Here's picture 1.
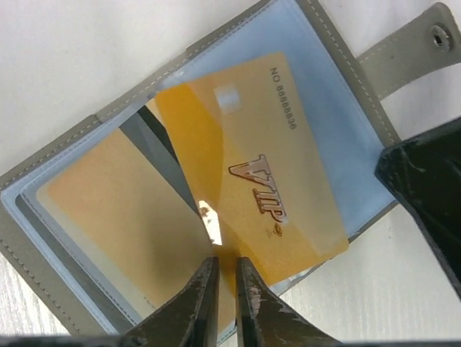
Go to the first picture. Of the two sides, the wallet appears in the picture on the left.
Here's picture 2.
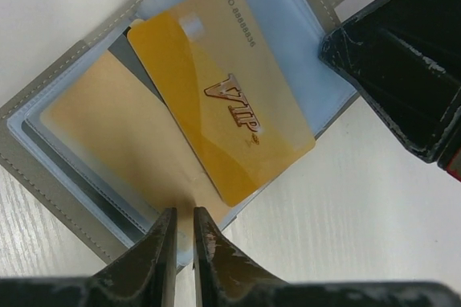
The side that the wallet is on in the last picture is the left.
